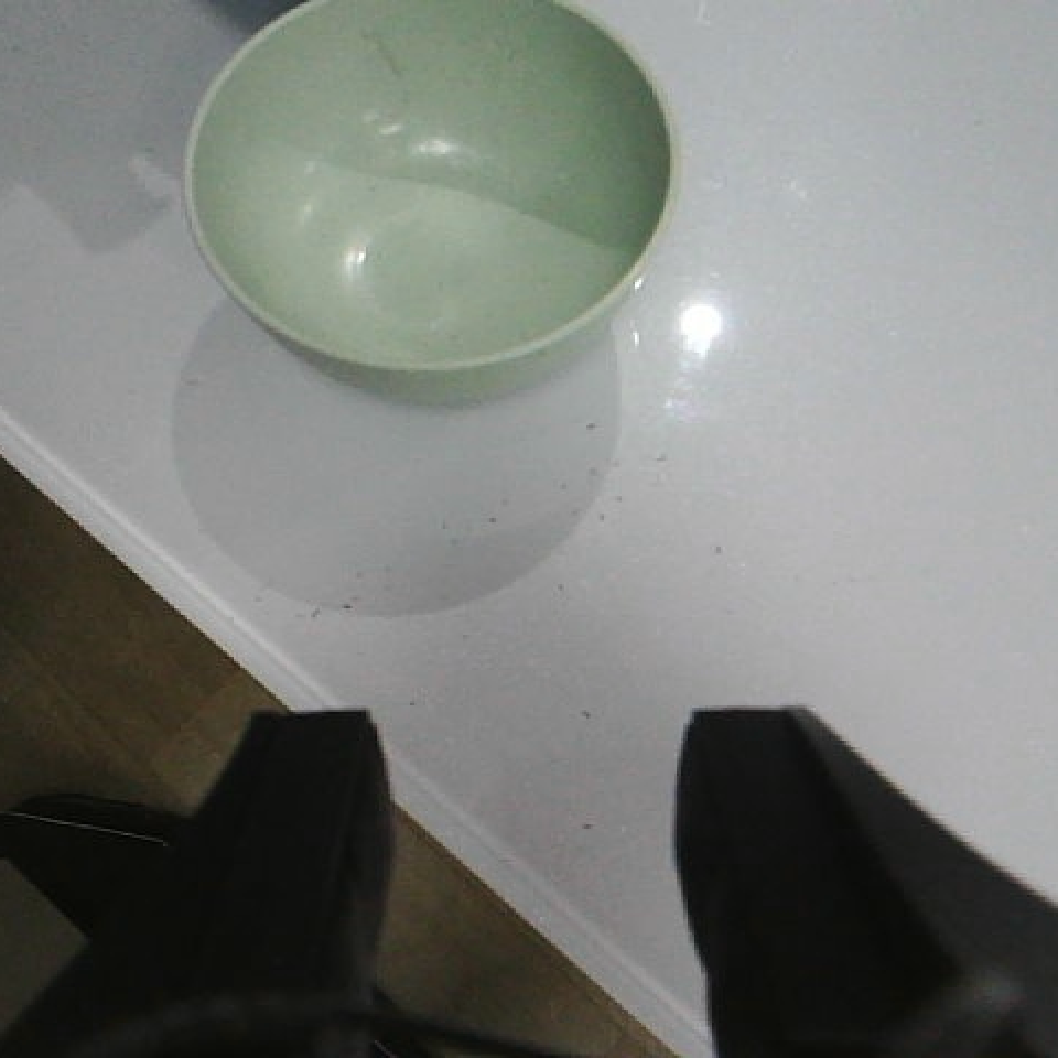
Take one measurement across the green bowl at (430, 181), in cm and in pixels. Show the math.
Actual size ≈ 12.7 cm
Opposite edges: (188, 196), (668, 196)
Apparent size = 668 - 188 = 480 px
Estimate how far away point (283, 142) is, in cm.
32.6
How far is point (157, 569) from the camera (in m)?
0.316
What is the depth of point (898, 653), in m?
0.304
